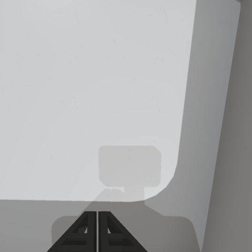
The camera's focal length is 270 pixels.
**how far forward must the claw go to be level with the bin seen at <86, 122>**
105 millimetres ahead.

